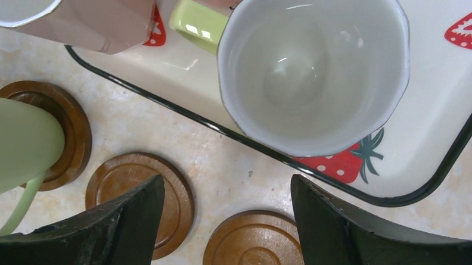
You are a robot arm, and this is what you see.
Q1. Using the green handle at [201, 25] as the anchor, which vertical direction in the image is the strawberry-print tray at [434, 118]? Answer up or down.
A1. down

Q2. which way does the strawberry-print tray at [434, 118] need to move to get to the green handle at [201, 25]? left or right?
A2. left

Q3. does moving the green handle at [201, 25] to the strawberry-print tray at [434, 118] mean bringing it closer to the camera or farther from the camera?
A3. farther

